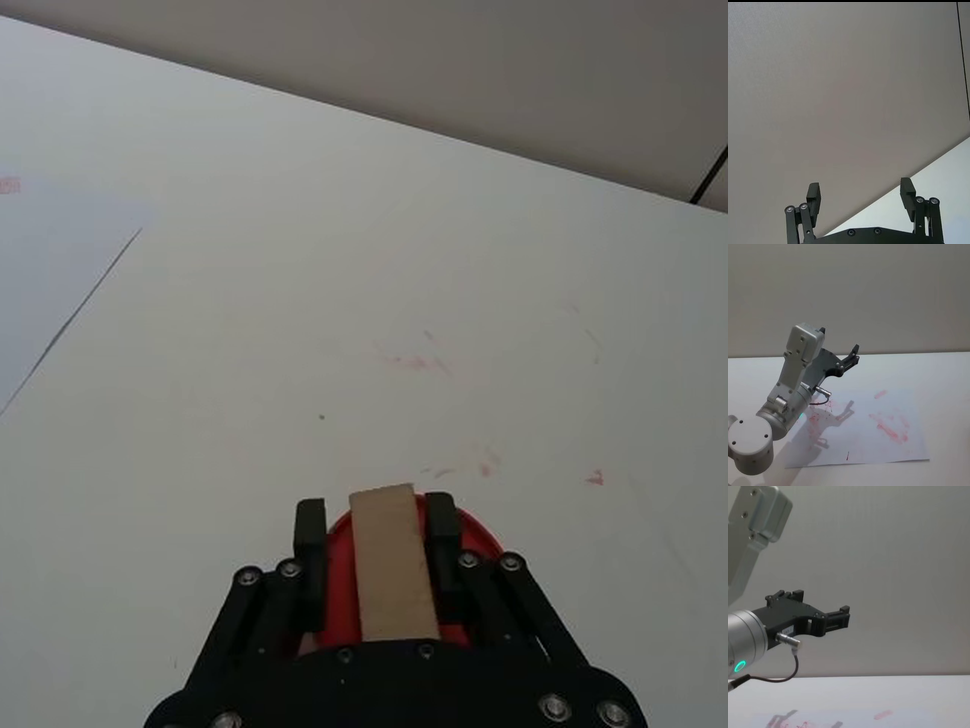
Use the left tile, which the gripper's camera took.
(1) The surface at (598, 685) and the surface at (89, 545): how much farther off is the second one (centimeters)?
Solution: Roughly 9.6cm farther from the camera.
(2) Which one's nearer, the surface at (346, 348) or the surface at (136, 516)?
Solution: Looks like the surface at (136, 516).
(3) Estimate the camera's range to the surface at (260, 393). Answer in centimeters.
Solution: It's 23.8cm away.
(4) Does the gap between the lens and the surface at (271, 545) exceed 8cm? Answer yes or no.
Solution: Yes.
